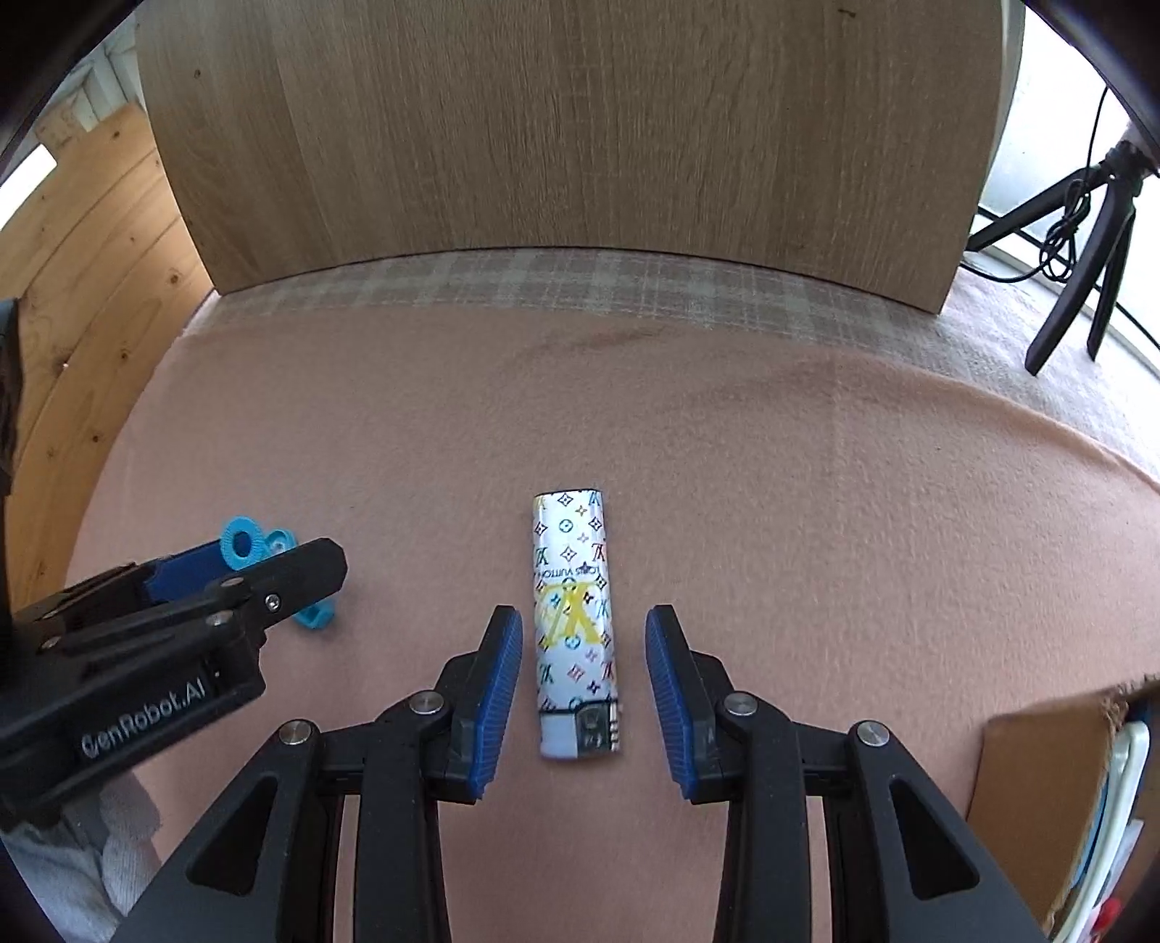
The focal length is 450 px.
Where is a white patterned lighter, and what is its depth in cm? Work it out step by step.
Pixel: (577, 624)
Opposite edges: (535, 627), (611, 622)
Span in the image = √((611 − 535)² + (627 − 622)²) = 76 px
True span ≈ 2.2 cm
Distance = focal length × true span / span in the image = 450 × 2.2 / 76 = 13.0 cm
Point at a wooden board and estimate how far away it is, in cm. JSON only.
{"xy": [566, 146], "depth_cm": 16.5}
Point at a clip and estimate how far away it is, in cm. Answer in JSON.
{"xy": [254, 545], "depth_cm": 13.3}
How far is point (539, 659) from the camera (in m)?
0.124
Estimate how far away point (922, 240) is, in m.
0.147
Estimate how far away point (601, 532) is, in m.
0.137
